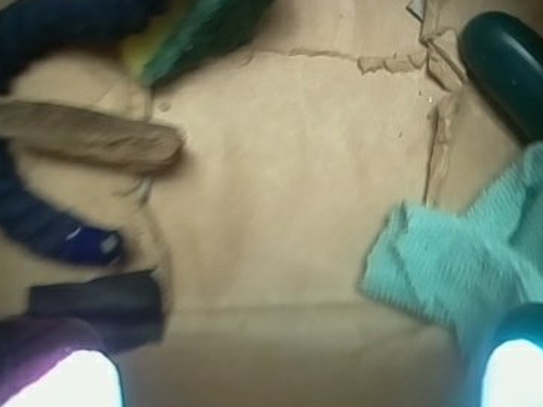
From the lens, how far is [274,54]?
0.619 ft

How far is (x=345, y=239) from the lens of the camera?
0.190m

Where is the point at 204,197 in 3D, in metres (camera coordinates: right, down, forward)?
(-0.025, -0.002, 0.187)

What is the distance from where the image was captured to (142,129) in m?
0.152

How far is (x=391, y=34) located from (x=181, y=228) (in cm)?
11.3

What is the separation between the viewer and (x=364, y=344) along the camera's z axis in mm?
185

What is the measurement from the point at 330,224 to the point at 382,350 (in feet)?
0.168

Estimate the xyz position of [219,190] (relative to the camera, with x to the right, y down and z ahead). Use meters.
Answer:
(-0.020, -0.005, 0.187)

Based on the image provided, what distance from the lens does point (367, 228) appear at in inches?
7.52

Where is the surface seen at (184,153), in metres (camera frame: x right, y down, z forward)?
(-0.033, -0.019, 0.185)

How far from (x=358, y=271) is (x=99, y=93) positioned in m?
0.118

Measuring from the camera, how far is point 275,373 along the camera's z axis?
0.184 m

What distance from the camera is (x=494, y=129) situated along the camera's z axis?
19.5 cm

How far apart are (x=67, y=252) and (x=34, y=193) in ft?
0.087

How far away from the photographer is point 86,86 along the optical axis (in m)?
0.176

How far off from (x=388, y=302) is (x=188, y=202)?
0.085 metres

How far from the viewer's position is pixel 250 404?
0.183 m

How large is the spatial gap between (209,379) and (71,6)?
13.7 cm
